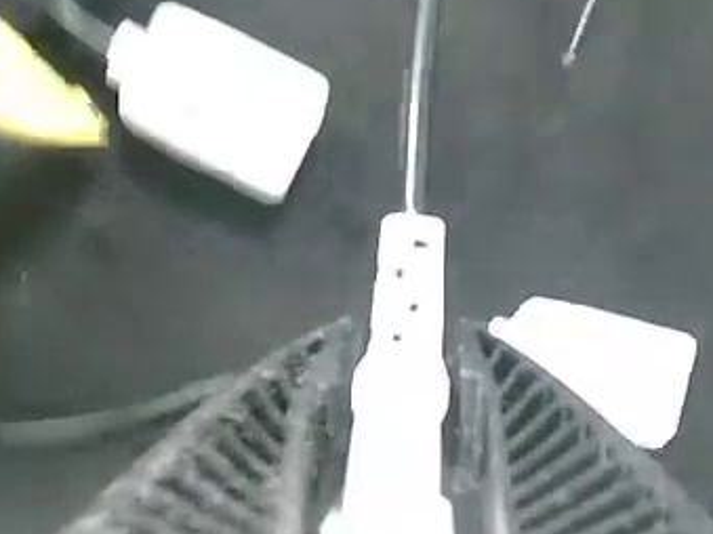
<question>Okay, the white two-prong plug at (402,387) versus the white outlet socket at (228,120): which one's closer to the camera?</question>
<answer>white two-prong plug</answer>
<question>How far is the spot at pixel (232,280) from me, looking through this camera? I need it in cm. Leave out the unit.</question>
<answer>27.0</answer>
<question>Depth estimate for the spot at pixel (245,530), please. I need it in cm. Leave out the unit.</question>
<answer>9.5</answer>
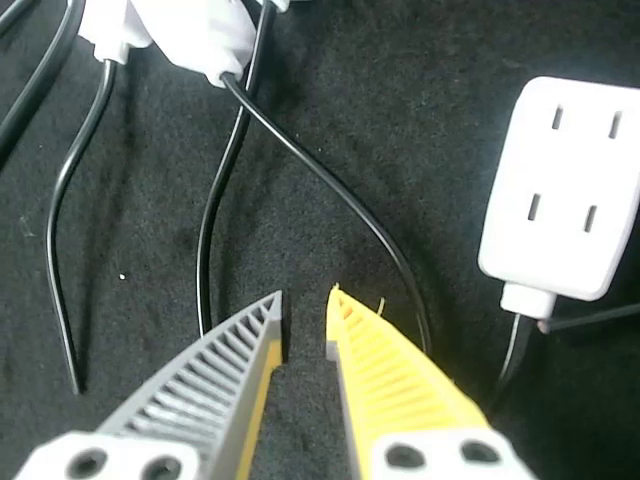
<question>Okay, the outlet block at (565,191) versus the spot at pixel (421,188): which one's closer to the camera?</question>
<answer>outlet block at (565,191)</answer>
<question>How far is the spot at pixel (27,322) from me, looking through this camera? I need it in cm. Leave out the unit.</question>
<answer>19.1</answer>
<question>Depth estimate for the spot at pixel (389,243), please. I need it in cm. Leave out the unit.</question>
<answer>13.6</answer>
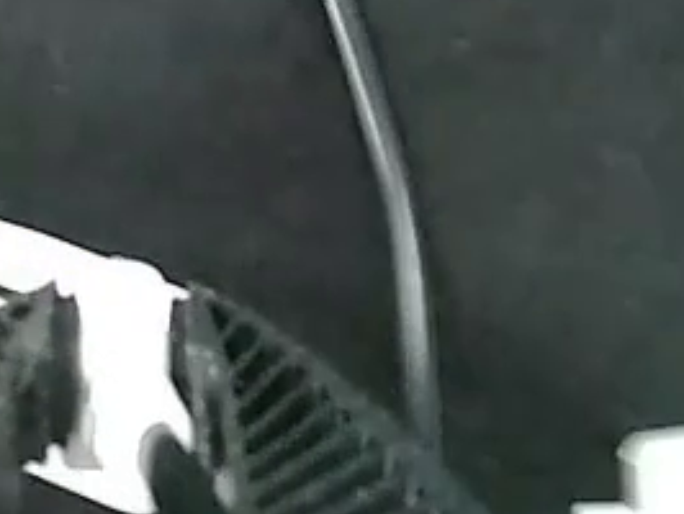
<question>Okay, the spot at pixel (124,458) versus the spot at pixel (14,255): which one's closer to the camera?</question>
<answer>spot at pixel (124,458)</answer>
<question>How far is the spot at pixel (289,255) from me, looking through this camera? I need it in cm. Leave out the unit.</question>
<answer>17.8</answer>
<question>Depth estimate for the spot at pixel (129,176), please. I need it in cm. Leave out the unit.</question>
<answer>17.7</answer>
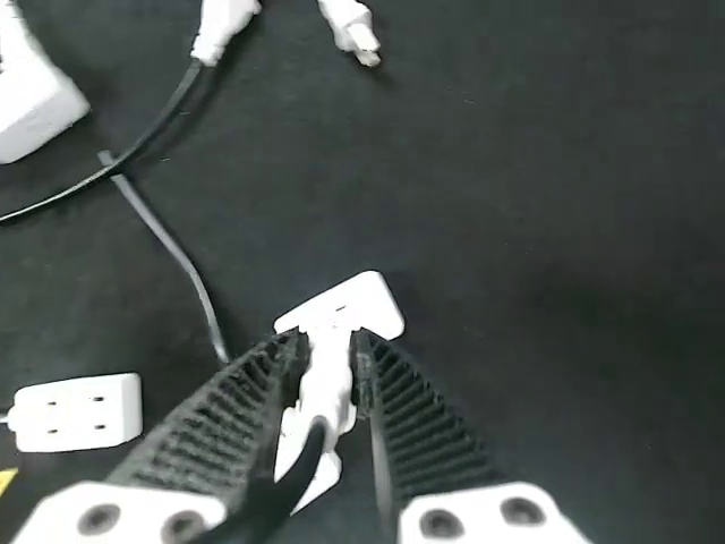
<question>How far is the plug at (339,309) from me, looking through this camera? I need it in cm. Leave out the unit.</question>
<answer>21.6</answer>
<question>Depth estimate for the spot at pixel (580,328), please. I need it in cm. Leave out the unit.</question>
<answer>22.9</answer>
